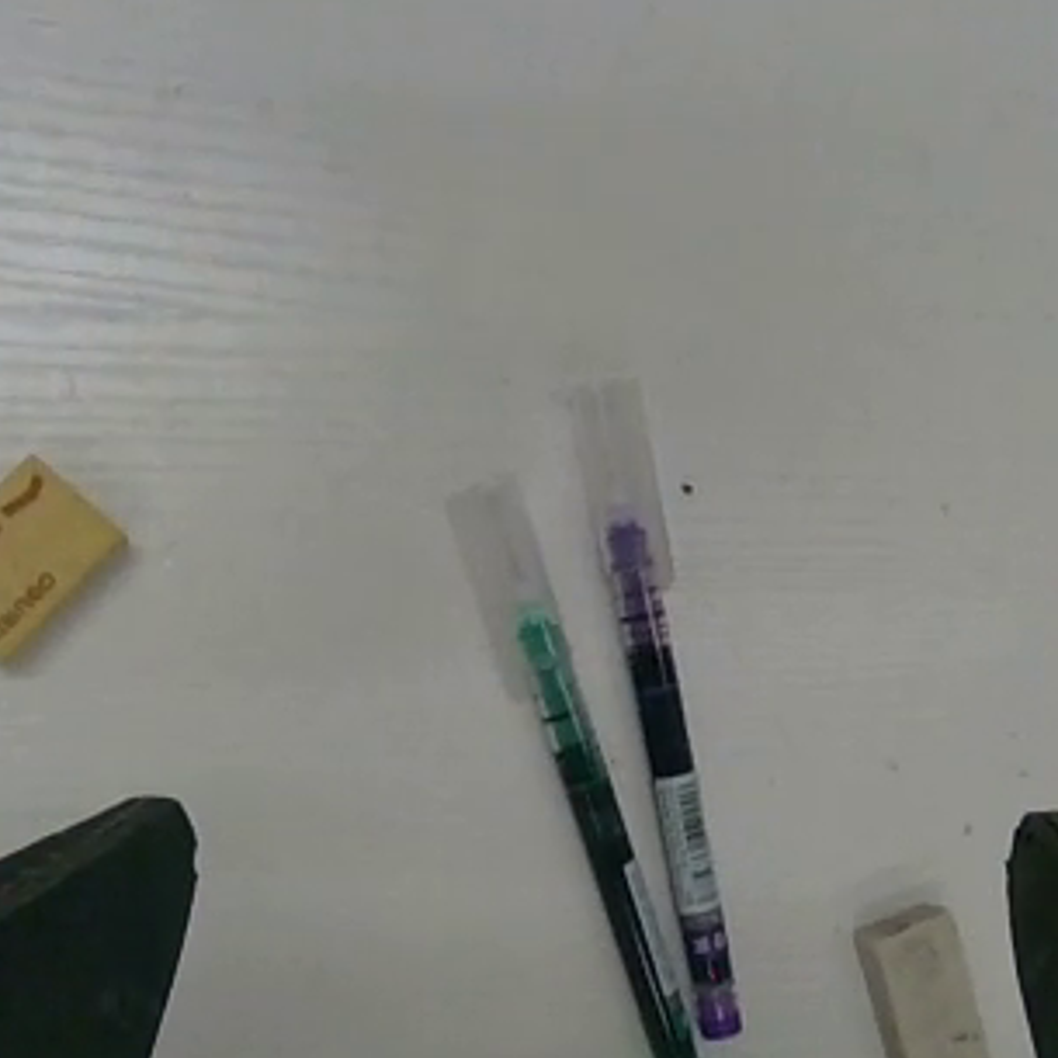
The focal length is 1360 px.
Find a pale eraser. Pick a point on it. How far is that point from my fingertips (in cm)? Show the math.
Where the fingertips would meet: at (592, 832), depth ≈ 14.9 cm
Pale eraser: at (931, 1025), depth ≈ 29.9 cm
Forward = object depth − fingertip depth = 29.9 − 14.9 = 15.0 cm
Right of the fingertips ≈ 6.9 cm
Down from the fingertips ≈ 6.0 cm
Total distance = √(forward² + right² + down²) = √(15.0² + 6.9² + 6.0²) = 17.6 cm
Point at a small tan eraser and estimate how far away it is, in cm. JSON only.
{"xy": [15, 553], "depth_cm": 23.7}
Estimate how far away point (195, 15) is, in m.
0.256
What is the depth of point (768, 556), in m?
0.296
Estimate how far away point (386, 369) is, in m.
0.269
